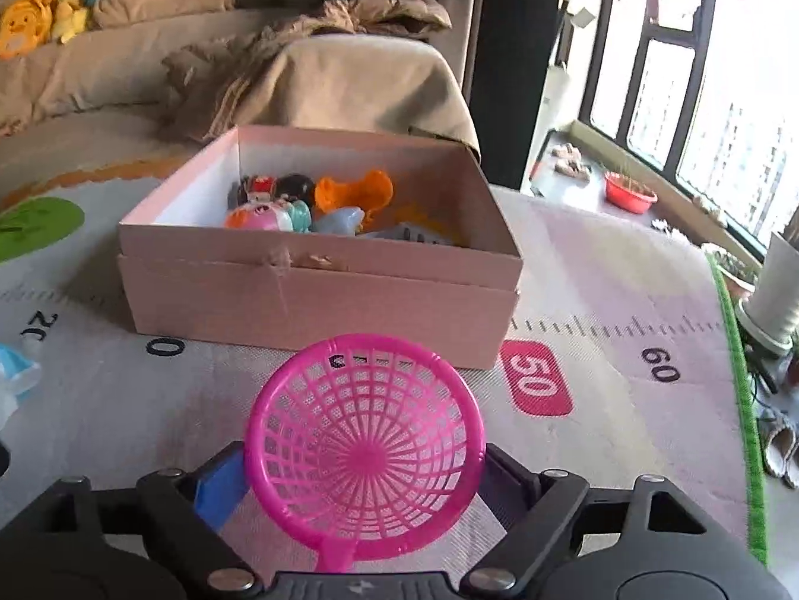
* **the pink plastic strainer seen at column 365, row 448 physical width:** 7.0cm
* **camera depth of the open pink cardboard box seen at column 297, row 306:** 20.7cm
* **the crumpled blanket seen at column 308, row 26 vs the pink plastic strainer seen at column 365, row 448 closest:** the pink plastic strainer
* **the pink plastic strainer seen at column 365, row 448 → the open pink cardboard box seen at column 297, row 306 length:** 9.8cm
